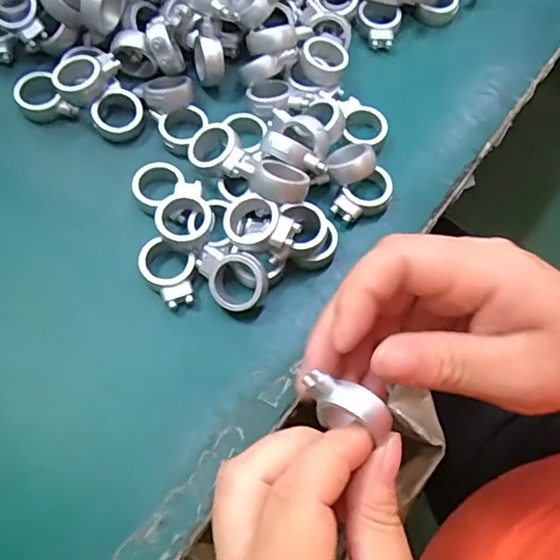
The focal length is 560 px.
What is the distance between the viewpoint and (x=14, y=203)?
0.904ft

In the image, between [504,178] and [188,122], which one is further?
[504,178]

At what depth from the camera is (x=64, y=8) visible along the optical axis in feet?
0.947

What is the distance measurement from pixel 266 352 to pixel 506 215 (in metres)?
1.048

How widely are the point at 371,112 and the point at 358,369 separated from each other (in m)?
0.146

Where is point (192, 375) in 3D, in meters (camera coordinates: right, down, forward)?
(-0.039, 0.042, 0.249)

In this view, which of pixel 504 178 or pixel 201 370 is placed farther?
pixel 504 178

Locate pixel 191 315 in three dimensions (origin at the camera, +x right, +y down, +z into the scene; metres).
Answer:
(-0.041, 0.016, 0.259)

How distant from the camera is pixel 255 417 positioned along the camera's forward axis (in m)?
0.241

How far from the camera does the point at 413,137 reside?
0.305 m

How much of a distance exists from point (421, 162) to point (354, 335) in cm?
13.9

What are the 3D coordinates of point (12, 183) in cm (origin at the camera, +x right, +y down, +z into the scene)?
(-13.4, -4.8, 27.9)

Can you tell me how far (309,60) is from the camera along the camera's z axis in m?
0.299

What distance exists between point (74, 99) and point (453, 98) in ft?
0.680

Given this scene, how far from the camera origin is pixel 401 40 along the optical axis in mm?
334

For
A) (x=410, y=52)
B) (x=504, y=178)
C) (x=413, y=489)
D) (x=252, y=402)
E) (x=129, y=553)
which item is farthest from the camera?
(x=504, y=178)

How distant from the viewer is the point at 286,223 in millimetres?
246

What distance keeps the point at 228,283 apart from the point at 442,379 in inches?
4.34

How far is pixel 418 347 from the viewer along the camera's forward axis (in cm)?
19.8

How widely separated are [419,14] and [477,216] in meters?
0.888

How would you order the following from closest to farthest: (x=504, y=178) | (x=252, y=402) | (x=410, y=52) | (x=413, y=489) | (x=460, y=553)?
(x=252, y=402) → (x=460, y=553) → (x=410, y=52) → (x=413, y=489) → (x=504, y=178)

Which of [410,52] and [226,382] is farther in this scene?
[410,52]

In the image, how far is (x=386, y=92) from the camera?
316mm
